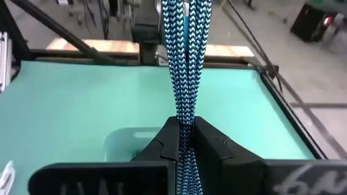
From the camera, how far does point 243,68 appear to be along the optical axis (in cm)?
57.1

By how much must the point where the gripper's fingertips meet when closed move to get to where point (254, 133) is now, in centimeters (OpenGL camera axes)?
(17.3, -6.6, -28.5)

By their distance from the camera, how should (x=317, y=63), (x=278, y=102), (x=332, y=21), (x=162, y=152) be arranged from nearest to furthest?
(x=162, y=152) < (x=278, y=102) < (x=317, y=63) < (x=332, y=21)

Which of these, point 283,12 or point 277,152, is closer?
point 277,152

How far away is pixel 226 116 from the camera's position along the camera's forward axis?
0.423 m

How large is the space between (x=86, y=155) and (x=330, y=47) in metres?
3.429

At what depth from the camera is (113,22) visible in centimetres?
212.3

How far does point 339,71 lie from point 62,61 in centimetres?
286.8

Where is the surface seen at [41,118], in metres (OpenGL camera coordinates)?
(-0.286, -0.050, -0.380)

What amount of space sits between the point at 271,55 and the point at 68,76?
8.049 feet

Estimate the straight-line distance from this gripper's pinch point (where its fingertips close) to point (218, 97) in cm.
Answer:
37.8

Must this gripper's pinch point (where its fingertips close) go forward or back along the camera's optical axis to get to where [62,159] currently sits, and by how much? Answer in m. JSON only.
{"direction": "forward", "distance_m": 0.211}

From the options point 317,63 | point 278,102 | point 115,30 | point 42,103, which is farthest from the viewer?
point 317,63

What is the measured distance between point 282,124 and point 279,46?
253.0 cm

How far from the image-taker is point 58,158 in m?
0.321

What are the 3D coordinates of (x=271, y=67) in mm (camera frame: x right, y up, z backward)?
(309, 89, -550)

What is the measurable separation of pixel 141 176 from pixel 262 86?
555mm

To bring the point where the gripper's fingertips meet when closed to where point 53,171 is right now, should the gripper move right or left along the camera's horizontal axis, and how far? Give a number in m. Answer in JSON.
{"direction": "left", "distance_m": 0.034}

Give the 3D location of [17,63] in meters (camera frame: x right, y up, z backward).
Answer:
(-0.435, 0.090, -0.490)

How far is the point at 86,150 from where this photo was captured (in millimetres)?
337

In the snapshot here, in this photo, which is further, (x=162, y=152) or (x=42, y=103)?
(x=42, y=103)

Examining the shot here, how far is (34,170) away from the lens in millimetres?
303

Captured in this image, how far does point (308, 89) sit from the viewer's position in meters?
1.849

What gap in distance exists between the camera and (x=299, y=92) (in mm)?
1803

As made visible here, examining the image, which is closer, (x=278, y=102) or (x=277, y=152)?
(x=277, y=152)

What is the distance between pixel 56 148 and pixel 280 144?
457 mm

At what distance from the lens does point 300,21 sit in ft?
8.760
